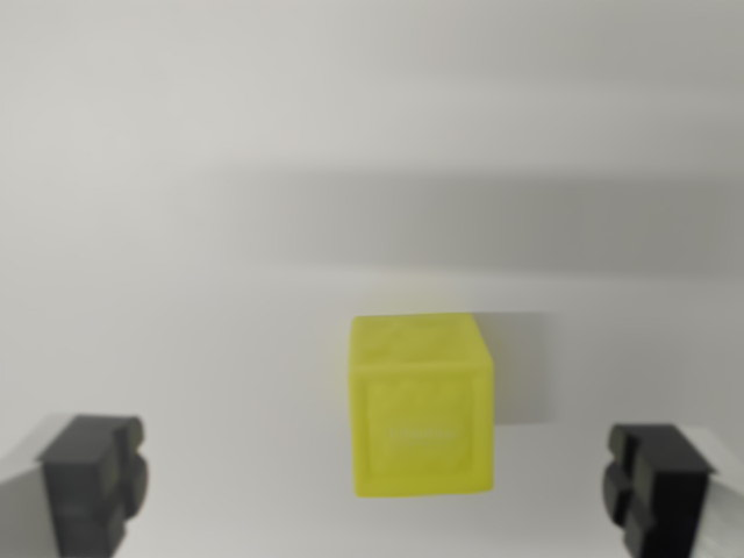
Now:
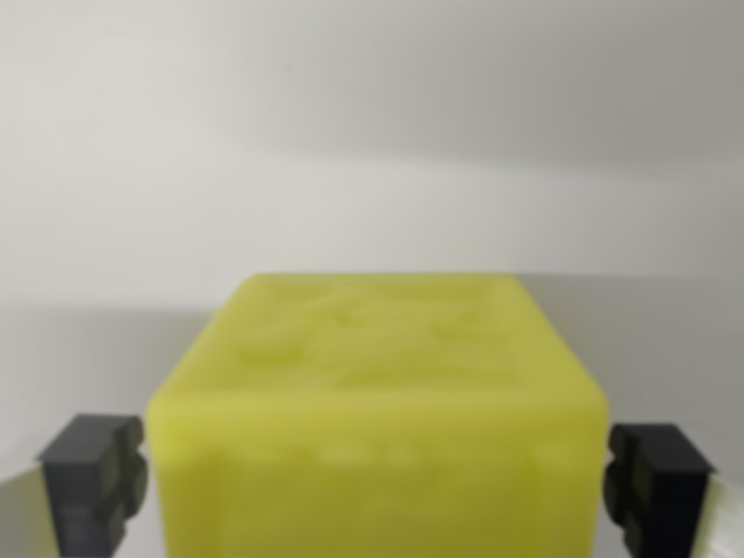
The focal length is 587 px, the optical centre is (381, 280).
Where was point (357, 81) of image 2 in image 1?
[403, 236]
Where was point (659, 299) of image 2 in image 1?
[537, 321]
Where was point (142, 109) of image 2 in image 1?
[312, 250]
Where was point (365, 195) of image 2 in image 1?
[407, 281]
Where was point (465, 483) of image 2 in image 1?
[452, 391]
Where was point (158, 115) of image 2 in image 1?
[319, 252]
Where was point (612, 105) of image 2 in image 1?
[510, 242]
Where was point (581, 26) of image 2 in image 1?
[495, 212]
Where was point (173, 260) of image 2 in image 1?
[323, 312]
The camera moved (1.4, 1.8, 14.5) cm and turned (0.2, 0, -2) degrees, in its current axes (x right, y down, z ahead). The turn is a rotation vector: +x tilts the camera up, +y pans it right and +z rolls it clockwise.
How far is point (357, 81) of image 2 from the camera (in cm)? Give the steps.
Match in image 1: (403, 236)
Lens distortion: small
With the camera's turn undone = (403, 236) rotated by (-0.2, 0, 2) degrees = (404, 239)
Disparity in y = 239 − 81 = 158 px
Pixels from centre = 239 − 280 = -41 px
Depth = (focal length × move down − pixels from centre × move ahead) ÷ disparity = (587 × 1.8 − (-41) × 14.5) ÷ 158 = (1056.6 − (-594.5)) ÷ 158 = 1651.1 ÷ 158 = 10.4 cm
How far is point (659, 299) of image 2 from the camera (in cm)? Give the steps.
Match in image 1: (537, 321)
Lens distortion: small
With the camera's turn undone = (537, 321) rotated by (-0.2, 0, 2) degrees = (535, 328)
Disparity in x = 535 − 659 = -124 px
Pixels from centre = 535 − 381 = 154 px
Depth = (focal length × move right − pixels from centre × move ahead) ÷ disparity = (587 × 1.4 − 154 × 14.5) ÷ (-124) = (821.8 − 2233) ÷ (-124) = -1411.2 ÷ (-124) = 11.4 cm
